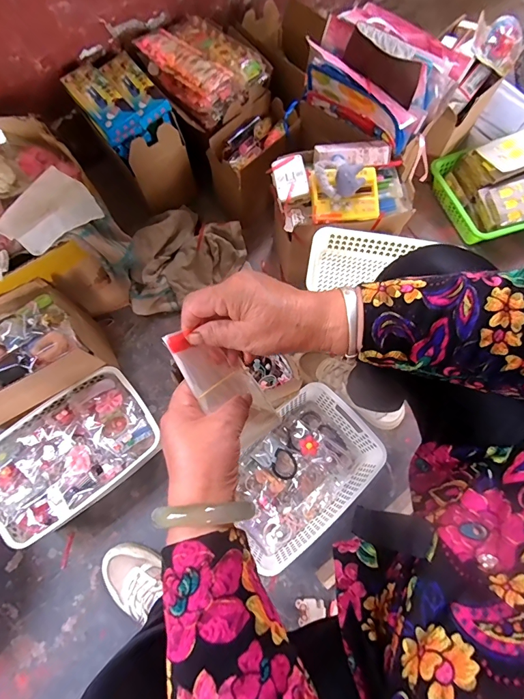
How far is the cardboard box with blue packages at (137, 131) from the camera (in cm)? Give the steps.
Edge pixels: (89, 57), (192, 202)
Real span ≈ 39.0 cm
Apparent span = √((192 - 89)² + (202 - 57)²) = 178 px
Focal length ≈ 380 px
Distance from the camera = focal length × real span / apparent span = 380 × 39.0 / 178 = 83.3 cm
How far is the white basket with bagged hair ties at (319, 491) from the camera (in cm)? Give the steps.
Edge pixels: (373, 431), (251, 553)
Real span ≈ 31.5 cm
Apparent span = √((373 - 251)² + (553 - 431)²) = 173 px
Distance from the camera = focal length × real span / apparent span = 380 × 31.5 / 173 = 69.2 cm
